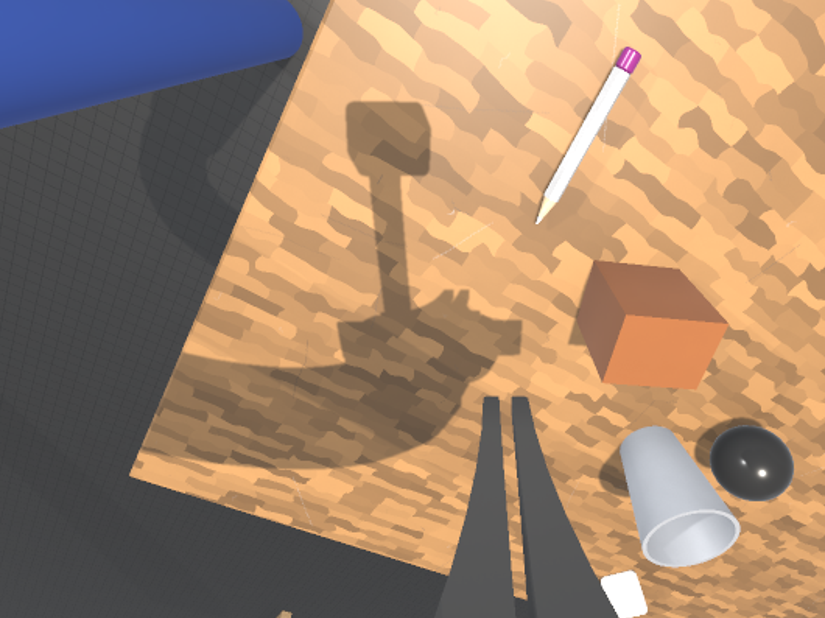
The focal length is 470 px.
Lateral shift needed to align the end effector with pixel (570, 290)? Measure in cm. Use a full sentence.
The side offset from the fingertips to pixel (570, 290) works out to 5.1 cm to the right.
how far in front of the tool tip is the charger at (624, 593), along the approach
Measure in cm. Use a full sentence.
For the fingertips to be even with the charger at (624, 593), the arm must advance 13.2 cm.
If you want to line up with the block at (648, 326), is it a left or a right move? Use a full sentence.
With the gripper as reference, the block at (648, 326) sits to the right.
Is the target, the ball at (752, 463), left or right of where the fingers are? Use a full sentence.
To grasp the ball at (752, 463), the jaws have to slide right.
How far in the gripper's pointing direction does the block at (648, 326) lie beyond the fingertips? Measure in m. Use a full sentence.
Depth-wise, along the approach, the block at (648, 326) lies in front of the fingers by 0.086 m.
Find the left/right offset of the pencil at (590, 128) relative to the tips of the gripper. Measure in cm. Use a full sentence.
The off-center distance of the pencil at (590, 128) from the gripper centerline is 5.0 cm to the right.
